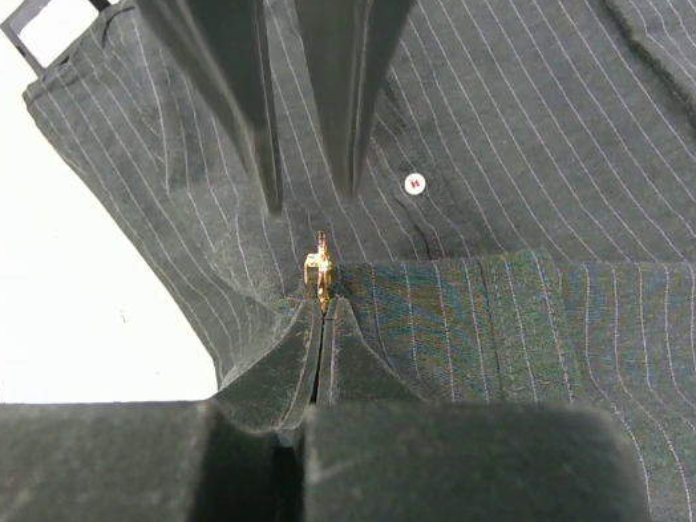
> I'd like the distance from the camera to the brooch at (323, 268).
0.165 meters.
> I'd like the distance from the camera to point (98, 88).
0.353 meters.
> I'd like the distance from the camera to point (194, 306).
0.308 meters.
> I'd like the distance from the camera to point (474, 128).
0.288 meters.
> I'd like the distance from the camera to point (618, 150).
0.270 meters.
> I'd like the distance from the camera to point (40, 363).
0.329 meters.
